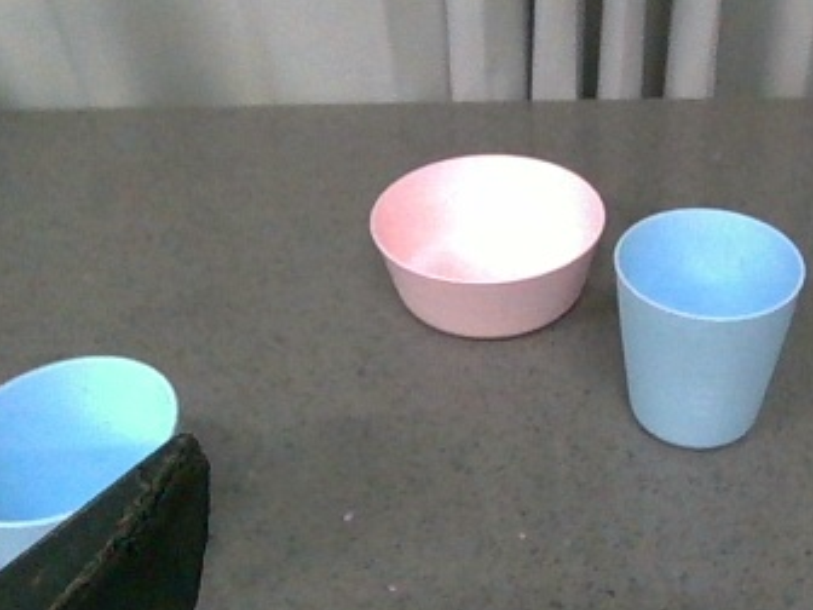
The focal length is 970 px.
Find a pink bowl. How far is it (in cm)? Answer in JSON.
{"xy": [487, 236], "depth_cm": 55.4}
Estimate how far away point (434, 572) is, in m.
0.371
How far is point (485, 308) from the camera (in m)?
0.468
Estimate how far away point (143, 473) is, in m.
0.089
